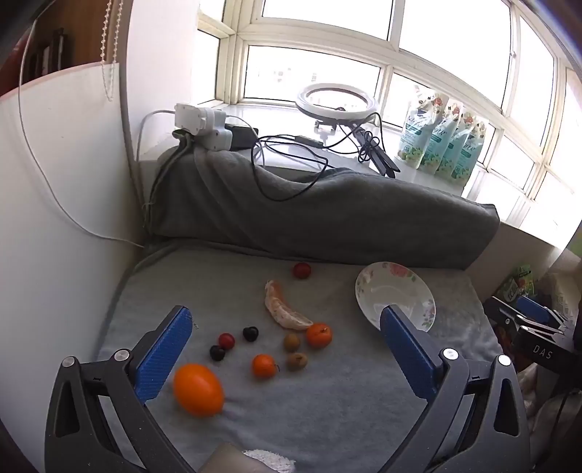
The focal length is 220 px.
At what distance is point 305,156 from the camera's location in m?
0.406

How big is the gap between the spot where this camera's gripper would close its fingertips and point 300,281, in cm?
29.2

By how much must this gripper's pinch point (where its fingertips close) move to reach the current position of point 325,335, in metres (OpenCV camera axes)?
(0.058, 0.105, 0.180)

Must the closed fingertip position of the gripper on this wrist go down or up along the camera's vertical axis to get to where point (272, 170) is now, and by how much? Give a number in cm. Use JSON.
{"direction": "up", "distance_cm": 15.1}

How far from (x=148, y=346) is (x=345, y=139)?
56.3cm

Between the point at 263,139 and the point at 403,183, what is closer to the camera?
the point at 403,183

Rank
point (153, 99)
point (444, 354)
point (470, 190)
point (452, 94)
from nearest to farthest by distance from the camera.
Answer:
1. point (444, 354)
2. point (153, 99)
3. point (470, 190)
4. point (452, 94)

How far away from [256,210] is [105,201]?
10.79 inches

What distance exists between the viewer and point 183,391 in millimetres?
200

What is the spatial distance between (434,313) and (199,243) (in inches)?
19.41

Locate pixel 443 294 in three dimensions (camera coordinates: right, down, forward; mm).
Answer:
(369, 124, 424)

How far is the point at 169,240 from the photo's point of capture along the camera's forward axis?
43.1 cm

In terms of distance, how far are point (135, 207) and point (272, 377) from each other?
405 millimetres

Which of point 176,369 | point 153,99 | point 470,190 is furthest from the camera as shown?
point 470,190

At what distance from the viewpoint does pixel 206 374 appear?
0.231 metres

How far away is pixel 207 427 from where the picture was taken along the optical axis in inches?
8.06

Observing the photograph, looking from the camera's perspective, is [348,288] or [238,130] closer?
[238,130]

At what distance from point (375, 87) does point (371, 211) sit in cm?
89.3

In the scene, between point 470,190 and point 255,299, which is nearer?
point 255,299

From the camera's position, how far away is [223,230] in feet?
1.388

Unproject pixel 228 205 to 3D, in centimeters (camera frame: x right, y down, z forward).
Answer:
(-10.2, -6.3, 37.8)

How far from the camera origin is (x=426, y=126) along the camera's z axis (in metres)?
0.416

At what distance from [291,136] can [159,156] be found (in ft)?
0.986

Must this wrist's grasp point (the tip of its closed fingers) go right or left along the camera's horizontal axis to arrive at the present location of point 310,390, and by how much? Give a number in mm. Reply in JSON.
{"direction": "right", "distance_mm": 34}

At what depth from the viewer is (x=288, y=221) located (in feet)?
1.267

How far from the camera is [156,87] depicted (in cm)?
32.2

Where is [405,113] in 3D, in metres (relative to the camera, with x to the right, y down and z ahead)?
(0.617, -0.667, 0.910)
